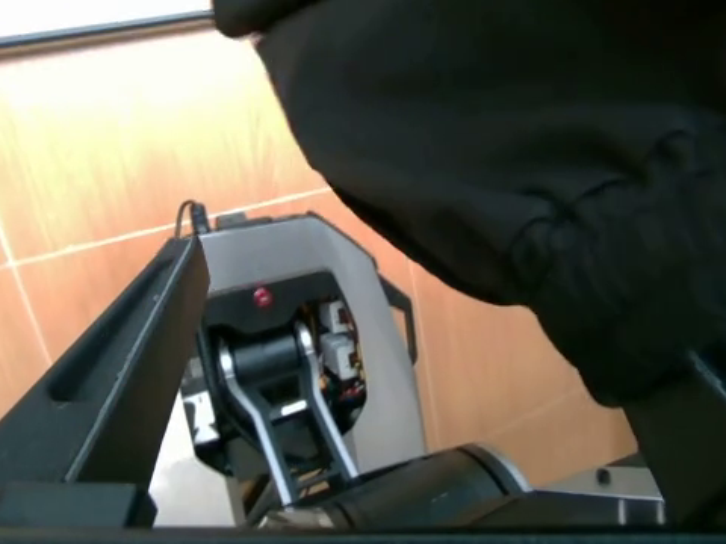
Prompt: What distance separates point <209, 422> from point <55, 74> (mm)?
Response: approximately 670 millimetres

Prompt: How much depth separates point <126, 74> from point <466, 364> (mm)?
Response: approximately 474 millimetres

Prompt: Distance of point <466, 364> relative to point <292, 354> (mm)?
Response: approximately 627 millimetres

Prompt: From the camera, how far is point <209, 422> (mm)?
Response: approximately 864 millimetres

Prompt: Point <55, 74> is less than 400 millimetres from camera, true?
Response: no

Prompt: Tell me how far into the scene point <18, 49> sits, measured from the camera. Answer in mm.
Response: approximately 828 millimetres

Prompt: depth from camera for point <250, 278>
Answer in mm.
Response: approximately 824 millimetres

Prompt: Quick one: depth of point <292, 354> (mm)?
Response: approximately 923 millimetres

